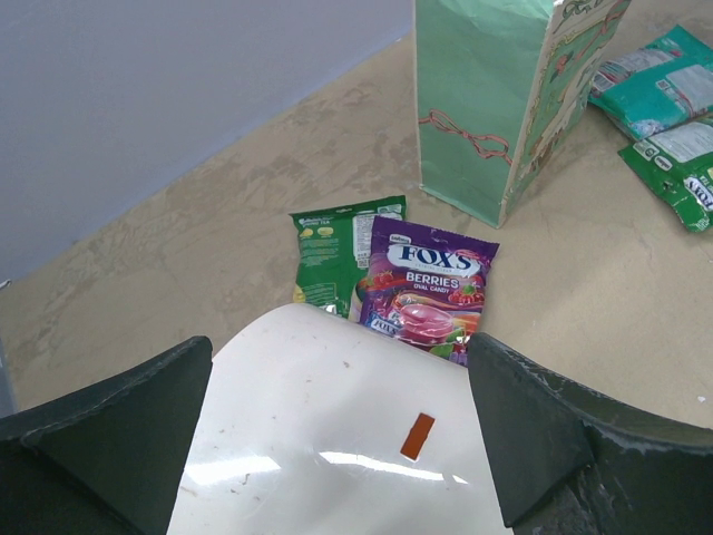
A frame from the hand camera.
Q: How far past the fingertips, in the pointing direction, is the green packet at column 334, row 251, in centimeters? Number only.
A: 26.6
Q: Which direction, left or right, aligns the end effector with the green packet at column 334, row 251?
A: left
